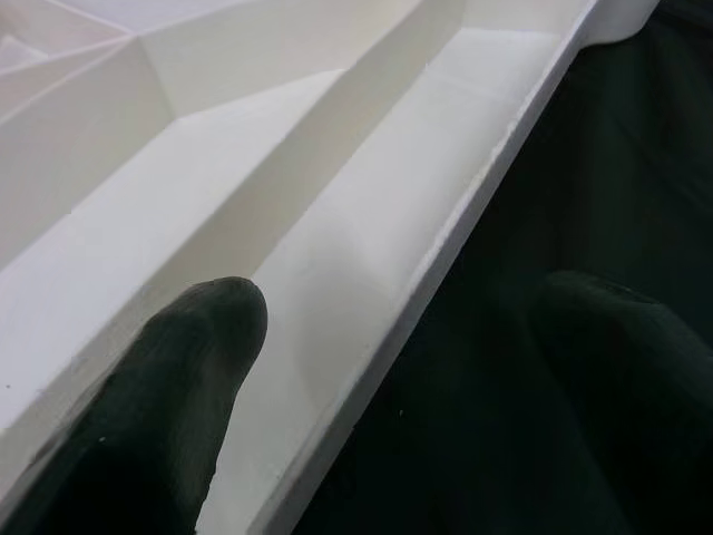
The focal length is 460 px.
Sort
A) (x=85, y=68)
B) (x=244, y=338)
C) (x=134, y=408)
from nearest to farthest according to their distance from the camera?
(x=134, y=408), (x=244, y=338), (x=85, y=68)

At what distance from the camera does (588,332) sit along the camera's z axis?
0.262 ft

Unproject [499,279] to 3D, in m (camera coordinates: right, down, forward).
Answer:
(0.044, 0.004, 0.141)

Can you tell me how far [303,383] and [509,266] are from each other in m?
0.07

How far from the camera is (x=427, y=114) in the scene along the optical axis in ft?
0.61

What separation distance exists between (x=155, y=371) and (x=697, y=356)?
7.6 centimetres

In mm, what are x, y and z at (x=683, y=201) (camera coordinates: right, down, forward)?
(113, -23, 157)

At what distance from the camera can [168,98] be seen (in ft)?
0.62

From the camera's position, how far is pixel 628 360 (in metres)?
0.07

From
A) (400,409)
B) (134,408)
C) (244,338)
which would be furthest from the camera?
(400,409)

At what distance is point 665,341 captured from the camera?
0.218 feet

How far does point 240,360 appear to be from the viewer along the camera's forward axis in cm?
7.9

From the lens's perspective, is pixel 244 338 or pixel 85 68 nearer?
pixel 244 338

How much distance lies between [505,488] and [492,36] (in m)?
0.19

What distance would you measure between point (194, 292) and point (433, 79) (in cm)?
15.4

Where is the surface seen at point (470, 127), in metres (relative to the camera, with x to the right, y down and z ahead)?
(0.044, -0.055, 0.178)

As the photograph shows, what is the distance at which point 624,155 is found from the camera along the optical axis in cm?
17.0

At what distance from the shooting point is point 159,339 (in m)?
0.07

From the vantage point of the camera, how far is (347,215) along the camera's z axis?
0.527ft

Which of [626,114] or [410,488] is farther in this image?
[626,114]

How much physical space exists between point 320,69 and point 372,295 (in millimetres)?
113

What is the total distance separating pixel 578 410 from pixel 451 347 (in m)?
0.05

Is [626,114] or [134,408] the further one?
[626,114]
